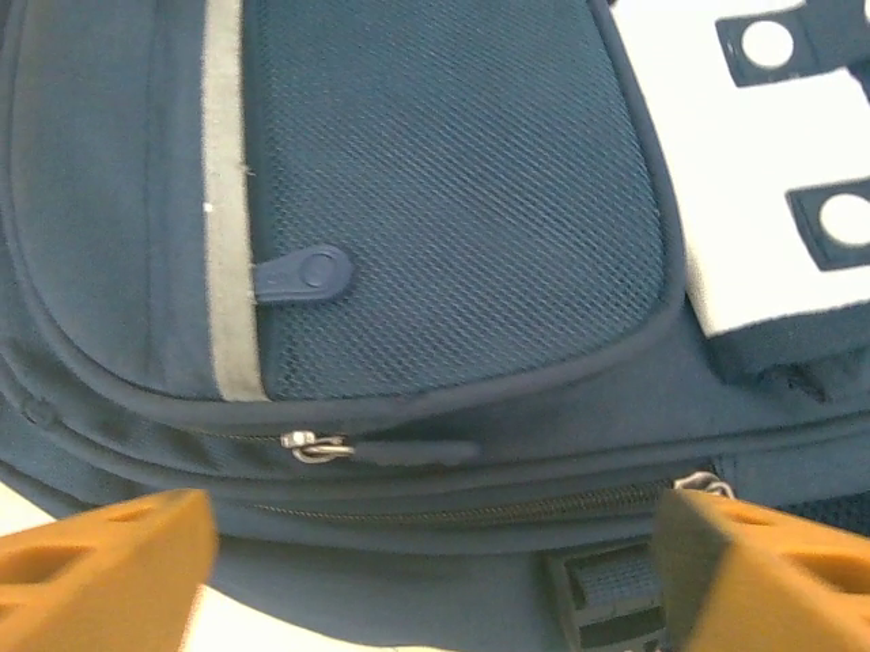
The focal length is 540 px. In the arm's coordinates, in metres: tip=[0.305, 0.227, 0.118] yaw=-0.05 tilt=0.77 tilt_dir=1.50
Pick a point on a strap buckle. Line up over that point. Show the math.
Strap buckle: at (612, 591)
Where the gripper would land: (432, 507)
Gap right in the picture ≈ 0.048 m
Gap up in the picture ≈ -0.022 m
Picture right, in the arm's axes = (cos(yaw), sin(yaw)) = (cos(-0.05), sin(-0.05)) = (0.999, -0.050)
Picture up, in the arm's axes = (-sin(yaw), cos(yaw)) = (0.050, 0.999)
Move = gap right * picture right + gap up * picture up = 0.048 * (0.999, -0.050) + (-0.022) * (0.050, 0.999) = (0.047, -0.024) m
New position = tip + move = (0.305, 0.227) + (0.047, -0.024) = (0.352, 0.203) m
Distance to move = sqrt(0.047^2 + (-0.024)^2) = 0.053 m
Lined up already (within 0.02 m)? 0.053 >= 0.02, so no
